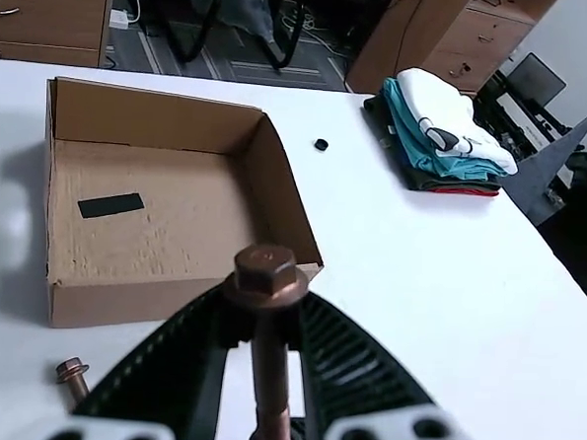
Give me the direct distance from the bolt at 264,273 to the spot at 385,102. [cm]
About 60.3 cm
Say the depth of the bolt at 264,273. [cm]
About 11.7 cm
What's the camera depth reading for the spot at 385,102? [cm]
About 67.0 cm
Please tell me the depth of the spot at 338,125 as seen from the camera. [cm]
About 63.1 cm
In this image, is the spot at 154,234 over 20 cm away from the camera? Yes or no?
Yes
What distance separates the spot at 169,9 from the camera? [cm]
About 250.1 cm
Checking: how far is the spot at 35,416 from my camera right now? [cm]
About 27.3 cm
